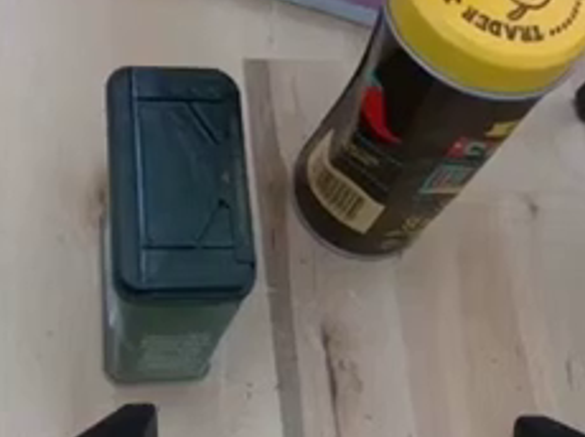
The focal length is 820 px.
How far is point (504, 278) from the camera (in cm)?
29.0
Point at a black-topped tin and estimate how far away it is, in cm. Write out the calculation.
Location: (171, 219)
Opposite edges: (103, 226), (253, 226)
Size in pixels = 253 − 103 = 150 px
True size ≈ 3.3 cm
Depth = focal length × true size / size in pixels = 820 × 3.3 / 150 = 18.0 cm
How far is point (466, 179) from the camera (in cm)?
23.2
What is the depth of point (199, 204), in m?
0.18
